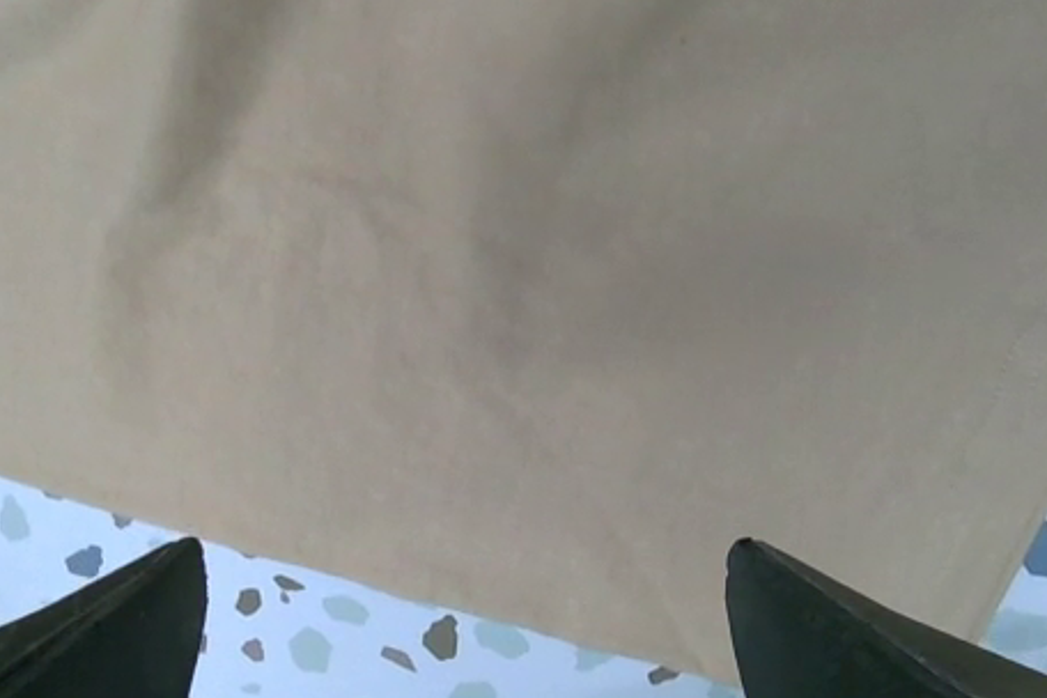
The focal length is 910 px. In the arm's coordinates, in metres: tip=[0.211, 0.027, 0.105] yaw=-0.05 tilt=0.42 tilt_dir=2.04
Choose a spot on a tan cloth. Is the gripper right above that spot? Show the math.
Tan cloth: at (455, 233)
Spot straight below the gripper: (552, 338)
Gap right in the picture: about -0.024 m
Gap up in the picture: about 0.026 m
Picture right, in the arm's axes = (cos(yaw), sin(yaw)) = (cos(-0.05), sin(-0.05)) = (0.999, -0.050)
Picture up, in the arm's axes = (-sin(yaw), cos(yaw)) = (0.050, 0.999)
Move = gap right * picture right + gap up * picture up = -0.024 * (0.999, -0.050) + 0.026 * (0.050, 0.999) = (-0.023, 0.027) m
Target = tip + move = (0.211, 0.027) + (-0.023, 0.027) = (0.188, 0.054) m
Distance to move = sqrt((-0.023)^2 + 0.027^2) = 0.035 m
Lined up (within 0.02 m)? 0.035 >= 0.02, so no
